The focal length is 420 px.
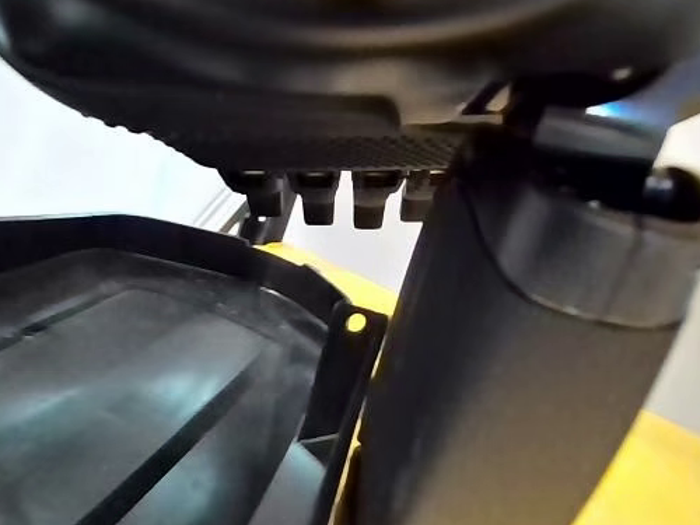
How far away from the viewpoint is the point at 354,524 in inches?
3.33

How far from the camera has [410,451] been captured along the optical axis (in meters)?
0.073

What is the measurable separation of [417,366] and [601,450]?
31 millimetres

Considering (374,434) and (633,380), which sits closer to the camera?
(633,380)

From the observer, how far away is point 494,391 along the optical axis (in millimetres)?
65

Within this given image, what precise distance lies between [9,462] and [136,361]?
0.055 metres

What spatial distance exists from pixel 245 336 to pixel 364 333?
11.2 cm

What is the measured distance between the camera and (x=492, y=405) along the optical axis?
66mm

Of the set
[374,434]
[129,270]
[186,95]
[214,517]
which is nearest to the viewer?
[186,95]

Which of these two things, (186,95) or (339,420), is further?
(339,420)

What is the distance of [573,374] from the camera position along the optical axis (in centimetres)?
6.2

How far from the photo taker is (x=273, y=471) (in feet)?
0.482

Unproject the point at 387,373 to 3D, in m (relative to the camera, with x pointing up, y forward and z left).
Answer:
(-0.022, 0.083, -0.007)

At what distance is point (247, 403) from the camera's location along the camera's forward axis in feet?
0.575

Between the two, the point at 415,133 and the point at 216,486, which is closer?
the point at 415,133

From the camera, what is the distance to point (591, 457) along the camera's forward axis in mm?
68

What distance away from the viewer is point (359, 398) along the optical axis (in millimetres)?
107

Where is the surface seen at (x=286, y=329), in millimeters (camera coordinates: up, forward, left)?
(-36, 226, 34)

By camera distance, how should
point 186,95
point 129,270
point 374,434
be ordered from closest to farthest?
1. point 186,95
2. point 374,434
3. point 129,270

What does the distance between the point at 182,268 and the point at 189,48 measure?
221 millimetres

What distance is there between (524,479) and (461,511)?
1.2 centimetres

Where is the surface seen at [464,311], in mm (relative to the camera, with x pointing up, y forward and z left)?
(-8, 64, -17)
